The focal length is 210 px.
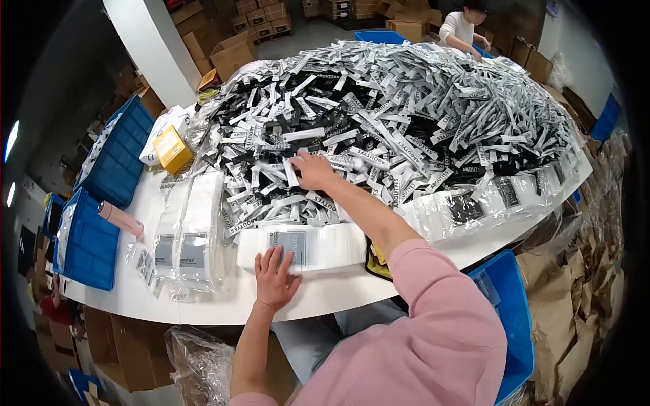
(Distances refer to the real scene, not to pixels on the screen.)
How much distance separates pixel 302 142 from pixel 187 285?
1.737 ft

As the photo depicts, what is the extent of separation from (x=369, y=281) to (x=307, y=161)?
0.344 meters

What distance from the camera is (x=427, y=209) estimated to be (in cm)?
47.2

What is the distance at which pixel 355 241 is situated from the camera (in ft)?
1.546

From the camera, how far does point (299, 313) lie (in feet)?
1.444

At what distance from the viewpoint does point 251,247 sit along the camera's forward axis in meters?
0.504

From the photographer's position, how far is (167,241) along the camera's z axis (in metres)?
0.487

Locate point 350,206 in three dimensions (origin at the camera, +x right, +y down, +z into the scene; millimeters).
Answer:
(56, 9, 405)

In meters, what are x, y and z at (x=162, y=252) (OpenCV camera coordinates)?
(-0.480, 0.152, 0.476)

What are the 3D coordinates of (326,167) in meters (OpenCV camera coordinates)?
(0.011, -0.084, 0.505)

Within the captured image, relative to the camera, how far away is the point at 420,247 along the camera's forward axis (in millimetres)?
261

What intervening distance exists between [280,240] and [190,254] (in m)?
0.254

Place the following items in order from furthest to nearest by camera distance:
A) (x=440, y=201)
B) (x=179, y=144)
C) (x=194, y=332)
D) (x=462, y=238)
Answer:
(x=179, y=144), (x=194, y=332), (x=440, y=201), (x=462, y=238)

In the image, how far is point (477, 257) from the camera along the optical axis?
1.397ft

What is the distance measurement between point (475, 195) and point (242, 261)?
0.617 m

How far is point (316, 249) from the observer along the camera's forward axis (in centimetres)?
47.8

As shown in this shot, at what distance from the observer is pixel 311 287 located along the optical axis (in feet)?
1.569

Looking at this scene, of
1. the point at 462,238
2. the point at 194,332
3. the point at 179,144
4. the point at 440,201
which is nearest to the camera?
the point at 462,238

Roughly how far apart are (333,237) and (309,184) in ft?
0.460

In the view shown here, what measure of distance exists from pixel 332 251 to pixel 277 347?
55.7 cm

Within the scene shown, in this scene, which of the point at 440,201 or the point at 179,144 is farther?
the point at 179,144

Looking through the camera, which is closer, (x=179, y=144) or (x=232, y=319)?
(x=232, y=319)

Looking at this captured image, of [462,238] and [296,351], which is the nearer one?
[462,238]
